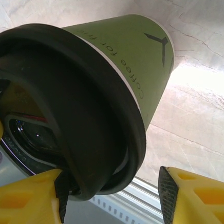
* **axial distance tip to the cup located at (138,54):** 1.0 in
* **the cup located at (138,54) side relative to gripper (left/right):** right
